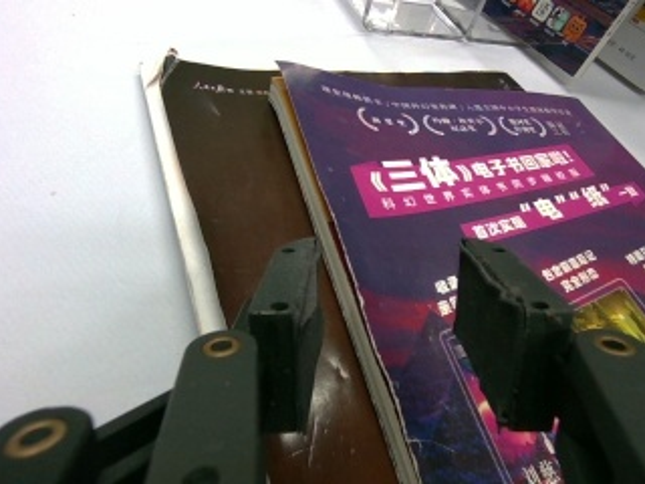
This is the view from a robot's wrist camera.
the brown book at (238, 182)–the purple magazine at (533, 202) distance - 4.7in
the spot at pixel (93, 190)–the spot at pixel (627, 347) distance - 5.9in
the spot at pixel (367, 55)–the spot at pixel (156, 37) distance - 4.4in
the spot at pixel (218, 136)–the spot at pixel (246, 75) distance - 1.8in
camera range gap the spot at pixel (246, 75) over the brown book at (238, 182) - 1.7in
